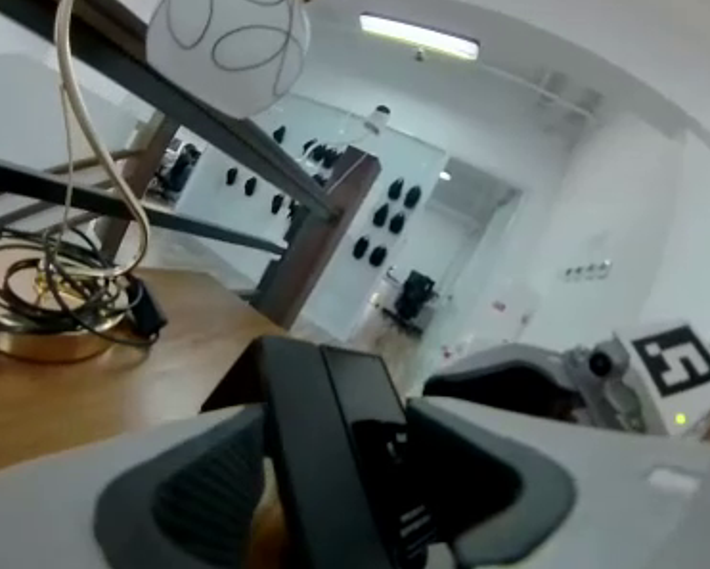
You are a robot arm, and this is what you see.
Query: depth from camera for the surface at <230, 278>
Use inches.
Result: The camera is separated from the surface at <230, 278> by 120.2 in.
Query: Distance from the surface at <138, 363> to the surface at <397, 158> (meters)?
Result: From the surface at <397, 158> to the surface at <138, 363> it is 3.322 m.
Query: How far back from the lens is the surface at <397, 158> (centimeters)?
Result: The surface at <397, 158> has a depth from the camera of 309.2 cm.
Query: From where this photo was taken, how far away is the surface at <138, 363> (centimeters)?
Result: The surface at <138, 363> appears at a camera distance of 20.3 cm.
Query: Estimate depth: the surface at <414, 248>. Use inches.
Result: The distance between the lens and the surface at <414, 248> is 173.1 in.
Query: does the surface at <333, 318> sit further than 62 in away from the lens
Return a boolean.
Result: True
